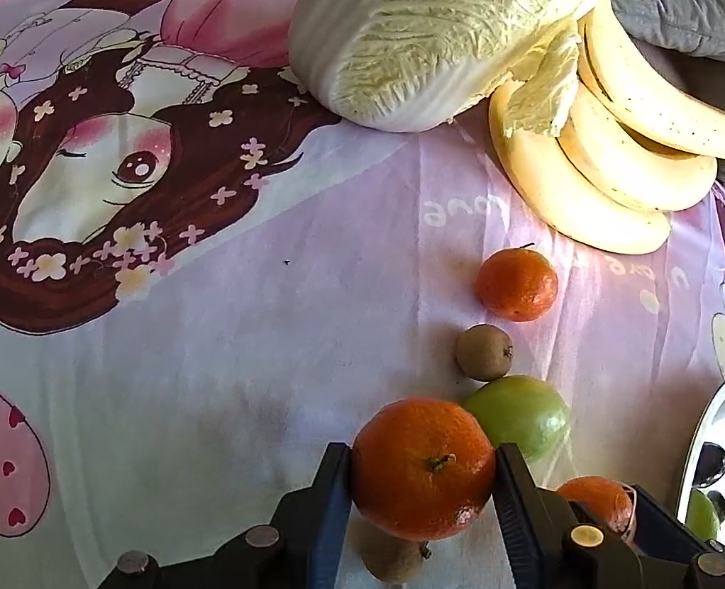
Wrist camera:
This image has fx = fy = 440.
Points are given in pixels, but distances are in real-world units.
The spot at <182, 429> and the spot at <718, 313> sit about 0.36 m from each other.
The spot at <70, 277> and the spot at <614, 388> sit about 0.27 m from each other.
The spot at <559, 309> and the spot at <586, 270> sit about 0.04 m from each other.
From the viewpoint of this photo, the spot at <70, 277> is 0.16 m away.
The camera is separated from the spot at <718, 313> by 0.25 m.
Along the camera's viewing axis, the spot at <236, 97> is 0.22 m out.
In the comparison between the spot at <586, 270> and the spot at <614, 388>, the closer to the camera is the spot at <614, 388>.
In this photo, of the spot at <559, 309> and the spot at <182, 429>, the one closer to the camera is the spot at <182, 429>.
